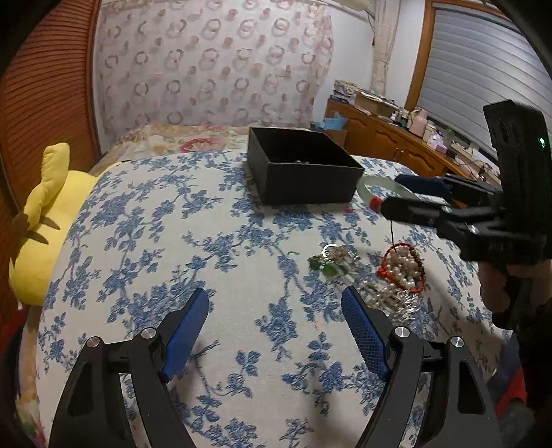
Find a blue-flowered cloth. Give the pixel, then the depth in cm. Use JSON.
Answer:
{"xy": [173, 241], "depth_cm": 19.2}

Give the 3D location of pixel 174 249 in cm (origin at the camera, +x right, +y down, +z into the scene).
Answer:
(-9.6, 1.4, 18.6)

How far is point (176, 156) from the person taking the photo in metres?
0.32

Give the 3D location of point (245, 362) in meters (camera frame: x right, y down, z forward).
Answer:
(-0.020, 0.088, 0.126)

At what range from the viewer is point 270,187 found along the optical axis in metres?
0.23

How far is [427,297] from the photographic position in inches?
7.19

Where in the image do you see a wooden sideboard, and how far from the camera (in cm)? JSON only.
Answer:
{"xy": [396, 141], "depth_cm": 132.3}

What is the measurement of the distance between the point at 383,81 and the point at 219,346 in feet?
8.05

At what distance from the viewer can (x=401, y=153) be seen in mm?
1300

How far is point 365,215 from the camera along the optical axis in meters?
0.27

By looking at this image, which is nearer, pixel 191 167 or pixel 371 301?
pixel 371 301

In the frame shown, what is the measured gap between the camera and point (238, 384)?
4.47 inches

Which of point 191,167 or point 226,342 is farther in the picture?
point 191,167

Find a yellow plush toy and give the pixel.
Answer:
[41, 221]

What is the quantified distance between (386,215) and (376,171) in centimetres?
31.3

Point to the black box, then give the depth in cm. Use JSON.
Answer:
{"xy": [303, 185], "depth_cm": 24.1}

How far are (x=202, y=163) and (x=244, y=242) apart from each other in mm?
181

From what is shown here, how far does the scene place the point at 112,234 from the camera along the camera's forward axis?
0.18m

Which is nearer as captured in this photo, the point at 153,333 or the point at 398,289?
the point at 153,333

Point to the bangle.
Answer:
(371, 180)

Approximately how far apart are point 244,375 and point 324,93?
2516 millimetres

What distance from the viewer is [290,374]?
123 mm
